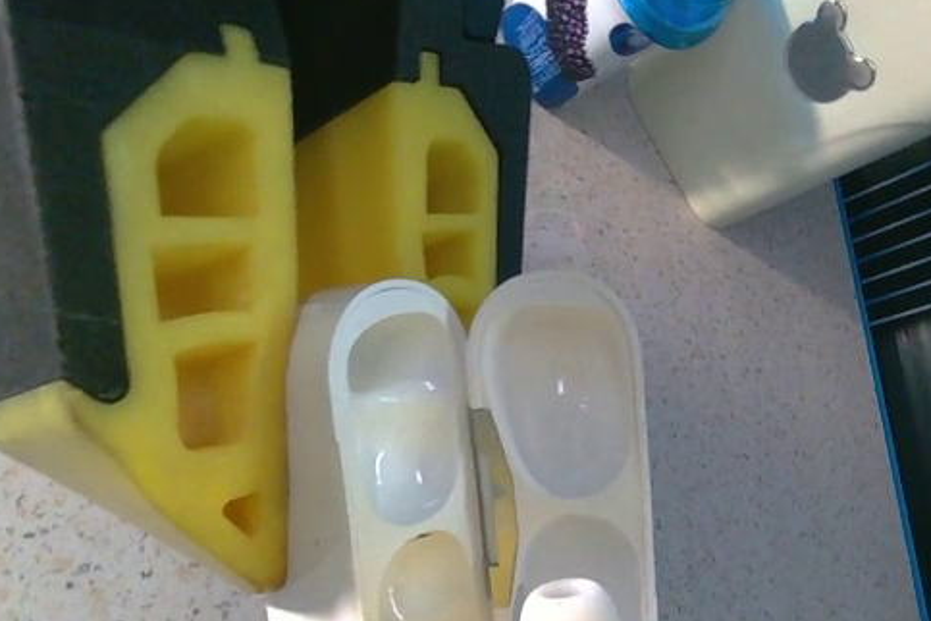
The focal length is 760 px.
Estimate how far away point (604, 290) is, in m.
0.093
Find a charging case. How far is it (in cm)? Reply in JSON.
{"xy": [467, 473], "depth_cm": 9.6}
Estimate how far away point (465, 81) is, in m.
0.098
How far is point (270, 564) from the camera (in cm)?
9.3
